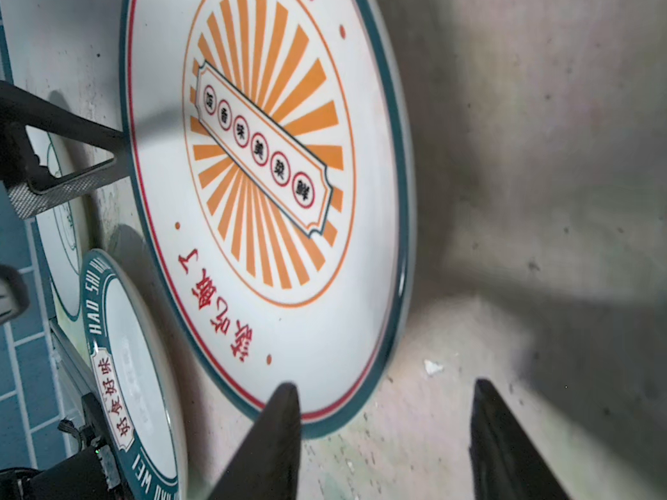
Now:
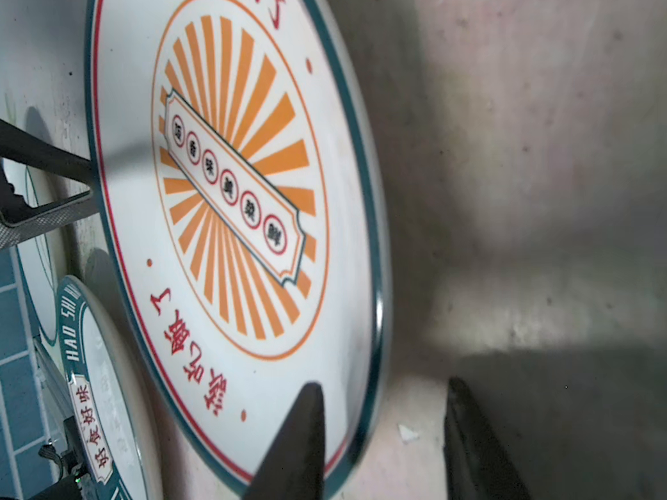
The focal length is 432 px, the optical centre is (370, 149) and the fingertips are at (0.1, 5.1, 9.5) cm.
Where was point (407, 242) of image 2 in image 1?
[434, 189]
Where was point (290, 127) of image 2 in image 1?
[321, 90]
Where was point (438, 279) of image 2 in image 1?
[463, 221]
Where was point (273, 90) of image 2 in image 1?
[306, 56]
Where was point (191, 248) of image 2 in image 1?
[219, 210]
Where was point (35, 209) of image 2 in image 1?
[60, 178]
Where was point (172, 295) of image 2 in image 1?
[199, 255]
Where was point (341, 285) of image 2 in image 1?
[367, 233]
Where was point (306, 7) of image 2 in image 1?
out of view
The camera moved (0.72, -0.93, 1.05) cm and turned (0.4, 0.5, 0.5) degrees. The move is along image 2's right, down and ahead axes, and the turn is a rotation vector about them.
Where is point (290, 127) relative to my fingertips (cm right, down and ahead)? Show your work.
In image 1: (321, 90)
Lens distortion: small, but non-square pixels can throw off triangulation
Depth ≈ 11.1 cm
Right of the camera = (x - centre x) × depth / focal length = (290 - 370) × 11.1 / 432 = -2.1 cm
Down from the camera = (y - centre y) × depth / focal length = (127 - 149) × 11.1 / 432 = -0.6 cm
From the fingertips = (right, down, depth) - fingertips = (-2.1, -0.6, 11.1) - (0.1, 5.1, 9.5) = (-2.2, -5.7, 1.6) cm
Between the fingers? no
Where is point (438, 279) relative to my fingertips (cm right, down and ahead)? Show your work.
In image 1: (463, 221)
Lens distortion: small
Corrected for the turn = (463, 221) rotated by (-0.4, -0.5, -0.5) degrees = (460, 223)
Shift in y = 223 - 279 = -56 px
Pixels from centre = 223 - 149 = 74 px
Depth = (focal length × move down - pixels from centre × move ahead) / shift = (432 × (-0.93) - 74 × 1.05) / (-56) = (-401.76 - 77.7) / (-56) = -479.46 / (-56) = 8.6 cm
Right of the camera ≈ 1.3 cm
Down from the camera ≈ 2.4 cm
From the fingertips = (right, down, depth) - fingertips = (1.3, 2.4, 8.6) - (0.1, 5.1, 9.5) = (1.2, -2.7, -0.9) cm
Between the fingers? no
